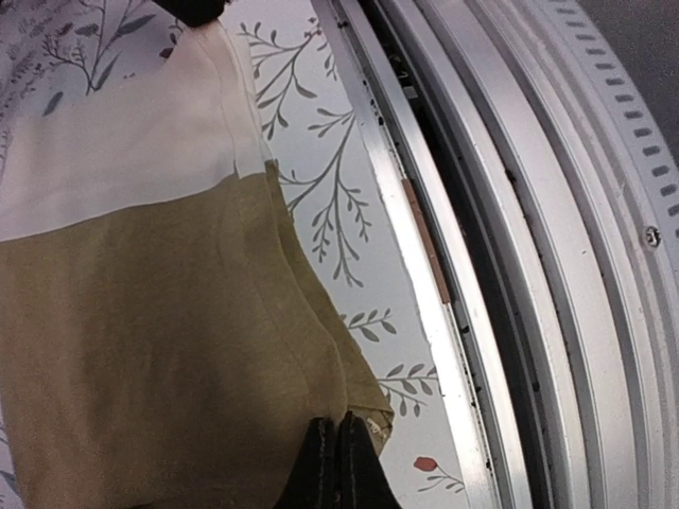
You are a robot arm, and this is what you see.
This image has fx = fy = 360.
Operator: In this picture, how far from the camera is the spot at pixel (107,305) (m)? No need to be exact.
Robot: It's 0.12 meters away.
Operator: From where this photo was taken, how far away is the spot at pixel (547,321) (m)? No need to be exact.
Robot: Roughly 0.12 meters from the viewpoint.
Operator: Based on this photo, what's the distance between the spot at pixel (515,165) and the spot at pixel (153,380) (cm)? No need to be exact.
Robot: Estimated: 16 centimeters.
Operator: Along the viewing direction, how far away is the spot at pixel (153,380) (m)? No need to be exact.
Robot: Roughly 0.11 meters from the viewpoint.
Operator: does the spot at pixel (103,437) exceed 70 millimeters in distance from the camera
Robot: yes
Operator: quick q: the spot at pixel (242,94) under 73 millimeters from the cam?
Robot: no
